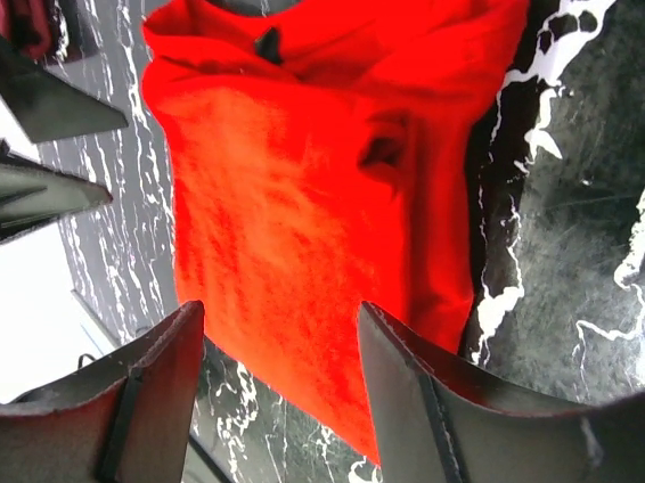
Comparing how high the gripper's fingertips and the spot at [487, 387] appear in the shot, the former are higher.
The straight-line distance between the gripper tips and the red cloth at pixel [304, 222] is 6.5 cm.
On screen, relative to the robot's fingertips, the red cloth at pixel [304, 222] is higher.
